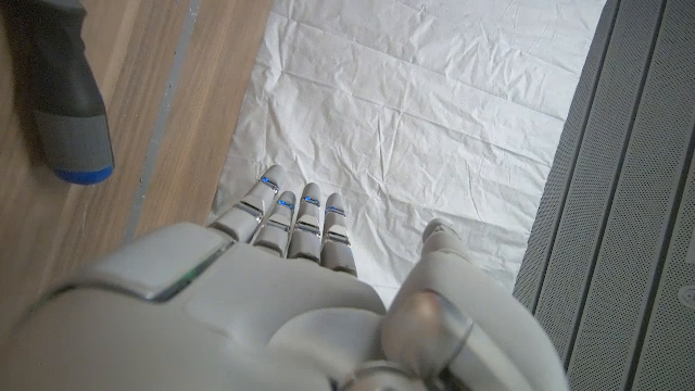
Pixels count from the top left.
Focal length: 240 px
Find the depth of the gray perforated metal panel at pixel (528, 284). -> Roughly 1368 millimetres from the viewpoint.
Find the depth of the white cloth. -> The depth is 606 millimetres.
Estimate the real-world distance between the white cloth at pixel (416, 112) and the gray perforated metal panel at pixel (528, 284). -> About 1321 millimetres, straight-line.
